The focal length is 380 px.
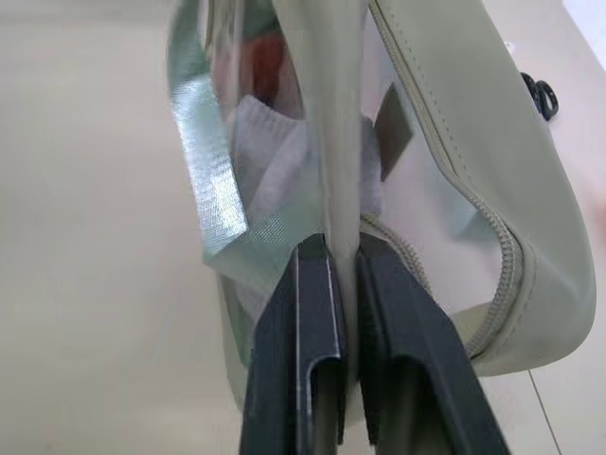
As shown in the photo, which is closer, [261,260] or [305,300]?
[305,300]

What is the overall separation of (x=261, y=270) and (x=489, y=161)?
75mm

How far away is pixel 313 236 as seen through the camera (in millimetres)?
82

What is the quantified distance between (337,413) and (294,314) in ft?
0.058

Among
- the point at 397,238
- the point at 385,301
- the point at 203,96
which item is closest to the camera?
the point at 385,301

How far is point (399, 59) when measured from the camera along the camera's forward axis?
0.355 ft

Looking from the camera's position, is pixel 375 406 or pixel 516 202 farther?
pixel 516 202

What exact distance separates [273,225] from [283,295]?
0.048 m

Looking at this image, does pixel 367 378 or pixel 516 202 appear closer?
pixel 367 378

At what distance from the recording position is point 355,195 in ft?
0.266

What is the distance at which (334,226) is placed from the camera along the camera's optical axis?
0.079 metres

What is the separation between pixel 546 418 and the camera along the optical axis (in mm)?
249

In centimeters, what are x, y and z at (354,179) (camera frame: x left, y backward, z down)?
(-1.2, -8.2, -1.0)

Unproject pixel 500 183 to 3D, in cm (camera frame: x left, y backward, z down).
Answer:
(-5.6, -10.5, -1.2)

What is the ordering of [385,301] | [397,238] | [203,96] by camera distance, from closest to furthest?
[385,301] → [397,238] → [203,96]

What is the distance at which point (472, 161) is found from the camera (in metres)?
0.105

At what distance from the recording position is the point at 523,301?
0.084m

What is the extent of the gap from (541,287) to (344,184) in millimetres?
52

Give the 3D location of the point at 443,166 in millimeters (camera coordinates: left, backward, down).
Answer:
(-40, -102, -17)

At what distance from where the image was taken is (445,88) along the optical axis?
110 mm

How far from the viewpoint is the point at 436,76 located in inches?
4.33

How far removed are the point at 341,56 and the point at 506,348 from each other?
0.253ft

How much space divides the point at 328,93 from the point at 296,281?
1.66 inches
